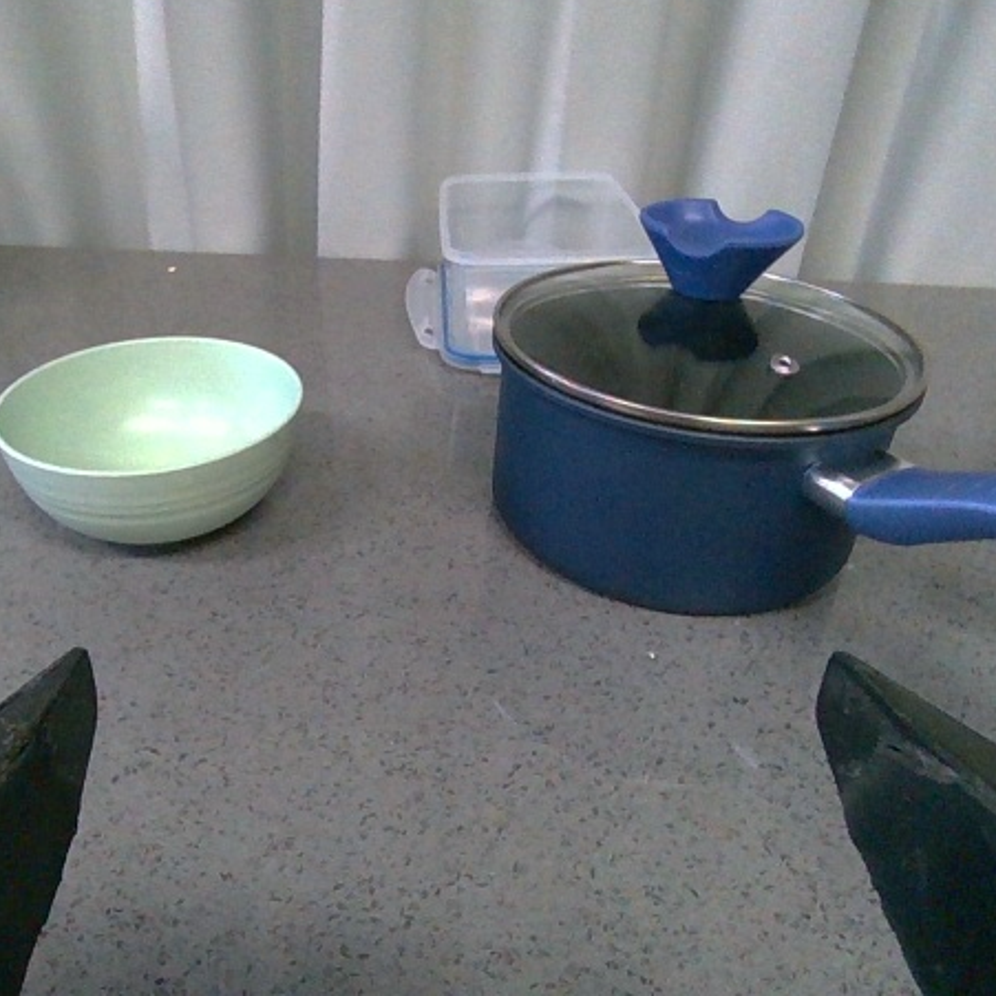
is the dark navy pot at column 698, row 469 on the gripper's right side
Yes.
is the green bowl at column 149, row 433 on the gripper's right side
No.
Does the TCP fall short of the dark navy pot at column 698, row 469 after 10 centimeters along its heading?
Yes.
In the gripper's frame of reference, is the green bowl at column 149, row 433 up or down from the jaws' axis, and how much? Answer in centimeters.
13.3 down
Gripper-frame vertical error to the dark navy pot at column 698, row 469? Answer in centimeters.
8.2 down
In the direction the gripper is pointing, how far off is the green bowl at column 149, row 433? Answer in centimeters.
31.7
